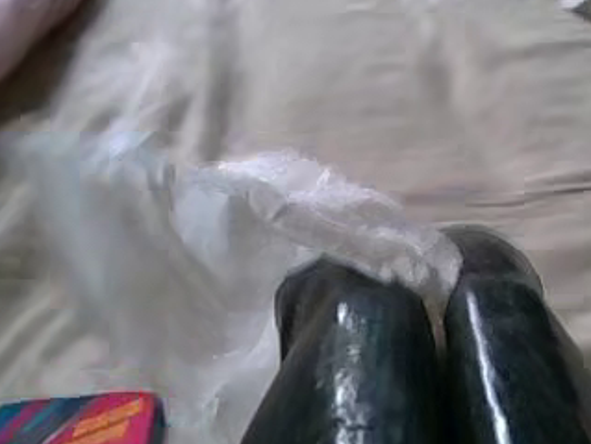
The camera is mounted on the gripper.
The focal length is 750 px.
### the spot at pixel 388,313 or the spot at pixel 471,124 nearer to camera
the spot at pixel 388,313

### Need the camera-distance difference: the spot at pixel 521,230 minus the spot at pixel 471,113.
-0.081 metres

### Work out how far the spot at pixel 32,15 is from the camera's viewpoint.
0.574 metres

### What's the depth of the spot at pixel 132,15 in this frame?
0.632 metres

